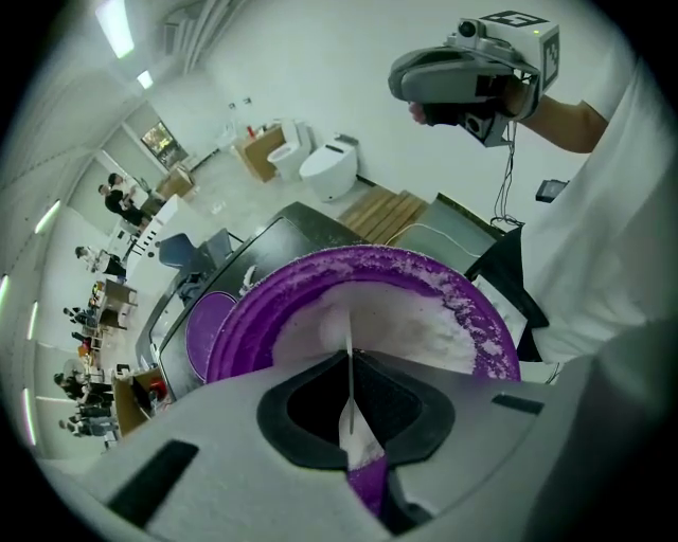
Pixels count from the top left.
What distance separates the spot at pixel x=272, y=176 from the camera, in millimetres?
Approximately 2196 mm

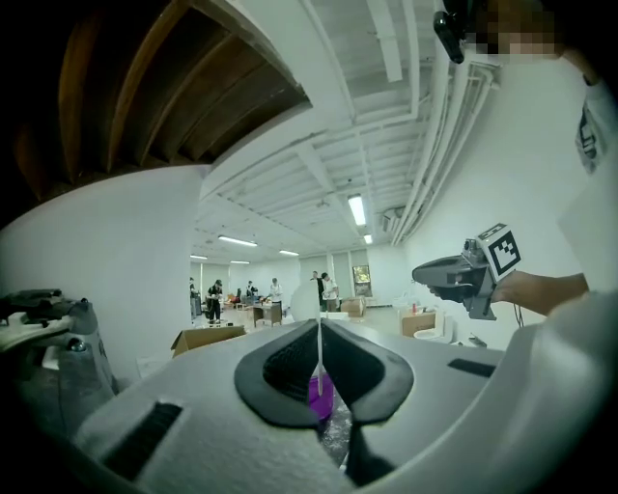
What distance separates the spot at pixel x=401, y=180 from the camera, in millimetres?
Approximately 2045 mm

